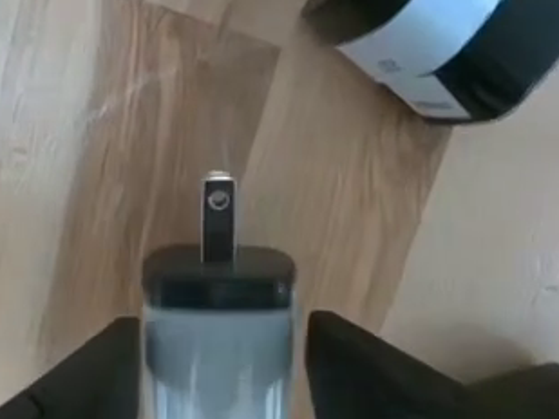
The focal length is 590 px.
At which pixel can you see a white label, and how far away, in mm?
[453,0], 106 mm

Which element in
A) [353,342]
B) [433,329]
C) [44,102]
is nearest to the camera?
[353,342]

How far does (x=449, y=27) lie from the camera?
0.107m

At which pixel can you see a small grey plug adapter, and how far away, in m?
[217, 362], 0.101 m

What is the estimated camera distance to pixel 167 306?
10.0cm

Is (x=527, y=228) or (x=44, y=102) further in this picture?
(x=527, y=228)

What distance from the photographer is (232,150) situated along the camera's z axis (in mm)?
132

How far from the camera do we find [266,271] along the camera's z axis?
0.347 feet

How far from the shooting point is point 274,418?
105 millimetres

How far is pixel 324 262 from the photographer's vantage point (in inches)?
5.52

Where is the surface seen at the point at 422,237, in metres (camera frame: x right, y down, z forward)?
(0.033, 0.007, 0.146)

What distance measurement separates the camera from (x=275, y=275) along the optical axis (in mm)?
105

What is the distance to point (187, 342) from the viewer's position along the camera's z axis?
0.329ft

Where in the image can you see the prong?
[217,217]

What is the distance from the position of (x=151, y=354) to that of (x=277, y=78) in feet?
0.221

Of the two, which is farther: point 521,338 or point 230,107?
point 521,338

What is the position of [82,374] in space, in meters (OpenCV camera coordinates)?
(-0.026, 0.022, 0.074)

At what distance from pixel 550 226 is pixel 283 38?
79 mm
